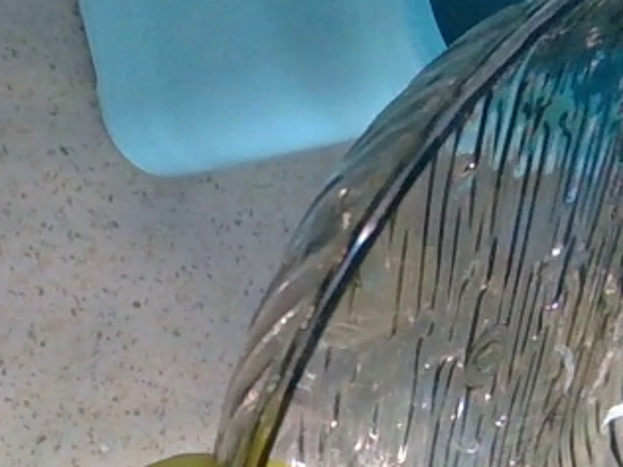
What distance separates the spot at pixel 162,255 from the spot at pixel 66,58? I need it in mm. Answer in JSON.
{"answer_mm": 97}

The spot at pixel 192,282 closer than 510 mm to the lens? Answer in JSON.
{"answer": true}

How far back from the lens is the spot at pixel 462,221? I need it in mm. Answer in JSON.
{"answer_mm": 144}

How far apart are the spot at pixel 493,448 and the spot at pixel 462,221 in real space, point to point? I need it in mm. Answer in JSON.
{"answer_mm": 54}

Can you tell me which is farther away, the spot at pixel 162,255 or the spot at pixel 493,448? Answer in JSON.
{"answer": "spot at pixel 162,255"}

Who is nearer to the camera, the spot at pixel 513,410 or the spot at pixel 66,58? Answer in JSON.
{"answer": "spot at pixel 513,410"}

how far away is the spot at pixel 133,462 from the camera in this shot
I need it in mm. Answer in JSON.
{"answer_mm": 323}

